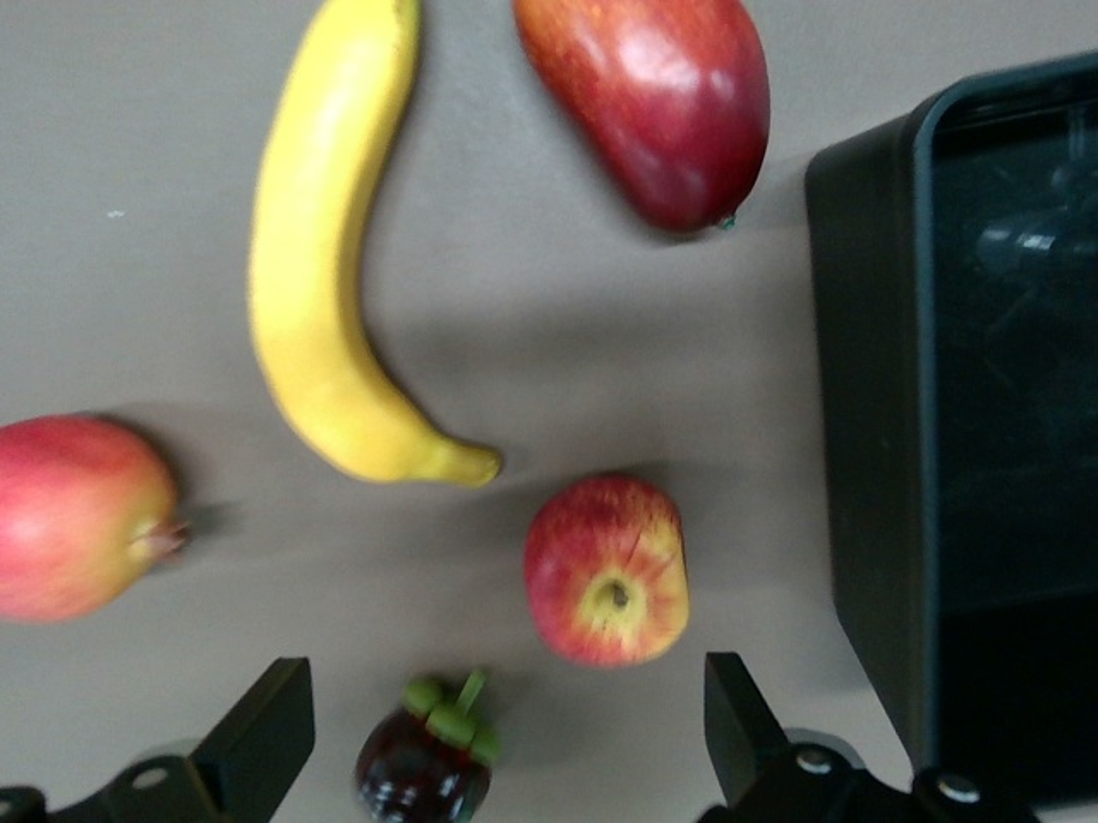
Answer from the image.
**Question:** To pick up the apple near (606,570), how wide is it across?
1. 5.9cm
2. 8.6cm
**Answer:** 1

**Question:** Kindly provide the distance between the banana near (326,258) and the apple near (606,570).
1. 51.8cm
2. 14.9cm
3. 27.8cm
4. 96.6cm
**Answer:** 2

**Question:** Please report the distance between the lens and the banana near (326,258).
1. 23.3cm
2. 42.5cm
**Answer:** 1

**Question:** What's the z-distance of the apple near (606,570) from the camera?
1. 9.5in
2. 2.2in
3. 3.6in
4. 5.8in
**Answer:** 1

